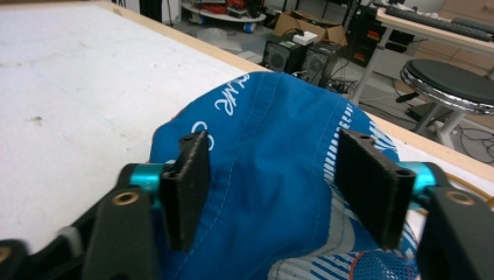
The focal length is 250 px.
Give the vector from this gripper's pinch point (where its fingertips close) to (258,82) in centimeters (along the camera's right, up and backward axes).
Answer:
(-0.3, 3.9, -3.0)

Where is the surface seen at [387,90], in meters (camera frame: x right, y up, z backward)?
(1.227, 0.429, -2.203)

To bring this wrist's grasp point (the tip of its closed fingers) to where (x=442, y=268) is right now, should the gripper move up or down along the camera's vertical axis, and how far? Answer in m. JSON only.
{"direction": "down", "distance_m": 0.023}

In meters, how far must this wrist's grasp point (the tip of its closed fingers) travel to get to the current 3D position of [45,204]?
0.153

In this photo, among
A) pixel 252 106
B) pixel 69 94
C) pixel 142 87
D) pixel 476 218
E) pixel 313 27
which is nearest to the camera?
pixel 476 218

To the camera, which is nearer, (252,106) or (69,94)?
(252,106)

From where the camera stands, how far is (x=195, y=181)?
81mm

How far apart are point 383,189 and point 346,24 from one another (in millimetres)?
2926

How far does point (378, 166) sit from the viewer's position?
7.4 cm

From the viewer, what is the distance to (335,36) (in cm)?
235.8

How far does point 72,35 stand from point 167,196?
41.9 centimetres

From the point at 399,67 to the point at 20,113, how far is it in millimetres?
1810

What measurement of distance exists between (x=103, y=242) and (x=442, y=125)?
2.092 meters

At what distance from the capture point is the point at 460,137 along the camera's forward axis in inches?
69.03

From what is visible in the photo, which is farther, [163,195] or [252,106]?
[252,106]

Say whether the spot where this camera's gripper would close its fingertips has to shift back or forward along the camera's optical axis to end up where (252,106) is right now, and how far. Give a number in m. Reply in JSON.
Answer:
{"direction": "forward", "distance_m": 0.023}

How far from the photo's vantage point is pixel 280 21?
2453mm

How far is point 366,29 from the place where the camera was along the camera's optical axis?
2.388m

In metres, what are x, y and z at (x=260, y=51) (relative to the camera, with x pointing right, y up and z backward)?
(0.127, 0.837, -2.388)

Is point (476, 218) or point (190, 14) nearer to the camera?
point (476, 218)

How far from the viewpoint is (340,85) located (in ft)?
6.408

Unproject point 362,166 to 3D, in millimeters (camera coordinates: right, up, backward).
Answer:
(37, -9, -82)

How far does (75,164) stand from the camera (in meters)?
0.191

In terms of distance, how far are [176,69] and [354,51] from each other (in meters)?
2.655

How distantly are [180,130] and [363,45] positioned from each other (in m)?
2.776

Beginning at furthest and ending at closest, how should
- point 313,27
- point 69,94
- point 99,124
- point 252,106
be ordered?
1. point 313,27
2. point 69,94
3. point 99,124
4. point 252,106

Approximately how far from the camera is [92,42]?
0.366 meters
